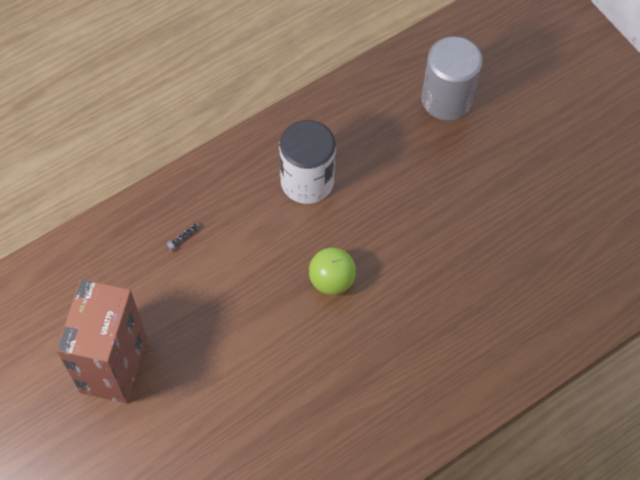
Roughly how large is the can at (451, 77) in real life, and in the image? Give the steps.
Real size ≈ 12.3 cm
Endpoints: (444, 119), (459, 37)
Apparent size = √((459 - 444)² + (119 - 37)²) = 83 px
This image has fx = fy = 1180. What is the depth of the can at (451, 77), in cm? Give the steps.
Depth = focal length × real size / apparent size = 1180 × 12.3 / 83 = 174.9 cm
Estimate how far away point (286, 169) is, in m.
1.567
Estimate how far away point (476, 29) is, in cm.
176.2
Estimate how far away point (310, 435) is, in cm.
149.5
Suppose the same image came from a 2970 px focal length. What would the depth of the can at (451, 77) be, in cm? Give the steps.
Depth = focal length × real size / apparent size = 2970 × 12.3 / 83 = 440.1 cm
